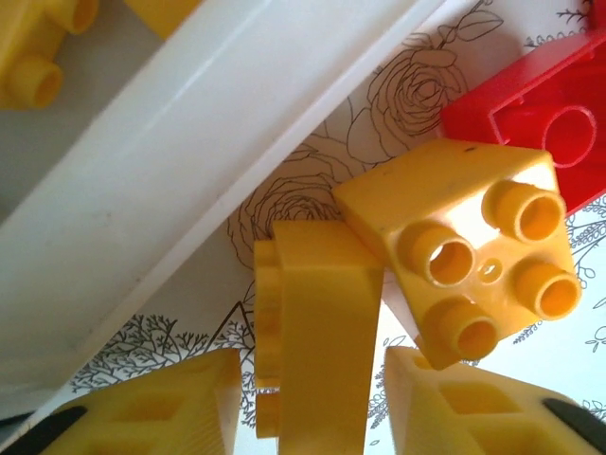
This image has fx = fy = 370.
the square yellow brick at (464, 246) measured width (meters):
0.029
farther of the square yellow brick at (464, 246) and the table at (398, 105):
table
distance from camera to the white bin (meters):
0.053
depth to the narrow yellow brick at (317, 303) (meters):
0.068
